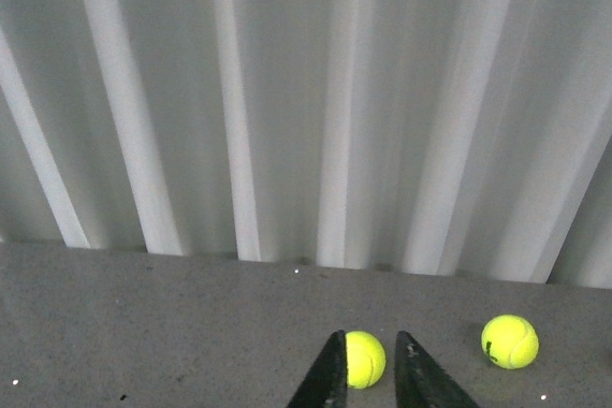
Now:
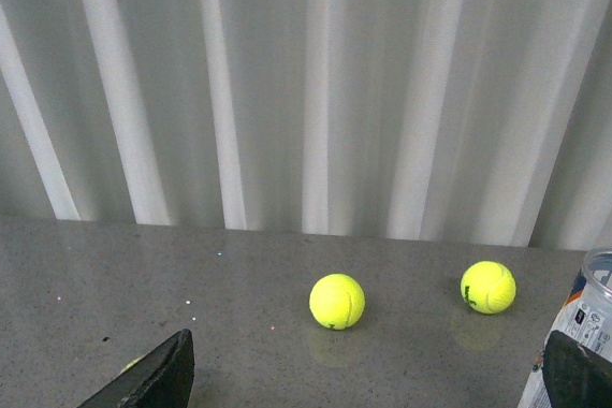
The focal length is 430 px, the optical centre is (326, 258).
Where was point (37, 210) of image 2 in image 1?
[46, 235]
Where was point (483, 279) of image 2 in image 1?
[506, 338]
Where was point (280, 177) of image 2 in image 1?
[296, 210]
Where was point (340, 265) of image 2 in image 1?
[357, 307]
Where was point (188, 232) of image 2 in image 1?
[201, 264]
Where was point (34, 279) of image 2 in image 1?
[48, 322]
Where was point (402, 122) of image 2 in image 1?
[424, 160]
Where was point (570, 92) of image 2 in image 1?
[603, 137]
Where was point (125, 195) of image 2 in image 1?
[136, 224]
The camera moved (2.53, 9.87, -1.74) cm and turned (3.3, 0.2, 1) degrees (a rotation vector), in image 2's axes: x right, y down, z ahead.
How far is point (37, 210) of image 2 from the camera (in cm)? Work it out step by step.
In image 1: (46, 235)
Lens distortion: small
Without the rotation = (46, 235) rotated by (-3.3, -0.2, -1) degrees = (44, 265)
Disparity in y = 265 − 210 = 55 px
Pixels from centre = 265 − 258 = 7 px
Depth = (focal length × move down − pixels from centre × move ahead) ÷ disparity = (430 × 9.87 − 7 × (-1.74)) ÷ 55 = (4244.1 − (-12.18)) ÷ 55 = 4256.28 ÷ 55 = 77.4 cm
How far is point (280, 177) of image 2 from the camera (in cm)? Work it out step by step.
In image 1: (296, 210)
Lens distortion: small
Without the rotation = (296, 210) rotated by (-3.3, -0.2, -1) degrees = (294, 235)
Disparity in y = 235 − 177 = 58 px
Pixels from centre = 235 − 258 = -23 px
Depth = (focal length × move down − pixels from centre × move ahead) ÷ disparity = (430 × 9.87 − (-23) × (-1.74)) ÷ 58 = (4244.1 − 40.02) ÷ 58 = 4204.08 ÷ 58 = 72.5 cm
